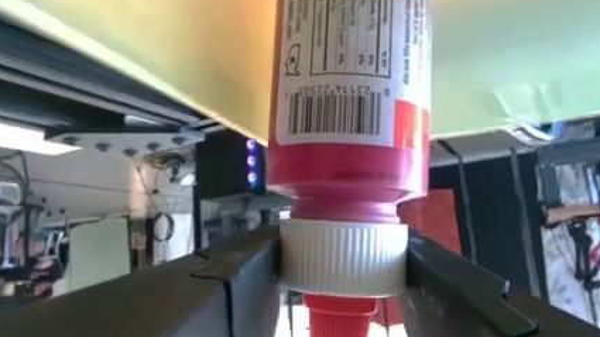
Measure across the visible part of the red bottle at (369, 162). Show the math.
True size ~ 3.4 cm
Edge pixels: (268, 162), (428, 163)
Size in the image = sqrt((428 - 268)**2 + (163 - 162)**2) = 160 px
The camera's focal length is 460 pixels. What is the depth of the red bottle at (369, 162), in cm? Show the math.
Distance = focal length * true size / size in the image = 460 * 3.4 / 160 = 9.8 cm
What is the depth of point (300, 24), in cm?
9.8
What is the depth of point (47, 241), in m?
5.097
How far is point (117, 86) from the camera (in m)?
0.200
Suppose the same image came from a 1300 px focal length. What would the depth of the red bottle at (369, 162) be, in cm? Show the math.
Distance = focal length * true size / size in the image = 1300 * 3.4 / 160 = 27.6 cm
